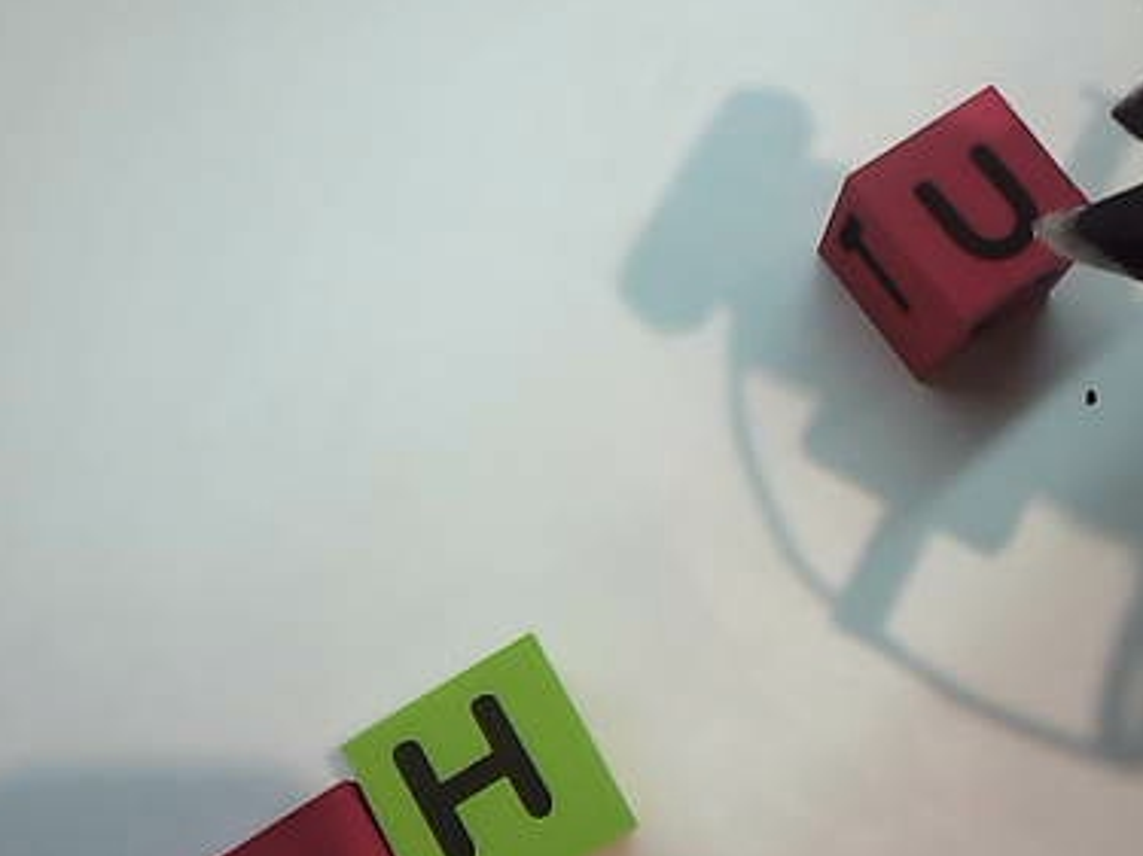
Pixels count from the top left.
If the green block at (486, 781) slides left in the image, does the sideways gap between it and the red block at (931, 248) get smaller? no
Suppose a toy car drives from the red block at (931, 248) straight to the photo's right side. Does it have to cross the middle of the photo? no
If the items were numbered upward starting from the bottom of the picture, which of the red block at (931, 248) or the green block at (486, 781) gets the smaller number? the green block
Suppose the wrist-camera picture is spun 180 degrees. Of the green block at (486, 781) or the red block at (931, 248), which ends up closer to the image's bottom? the red block
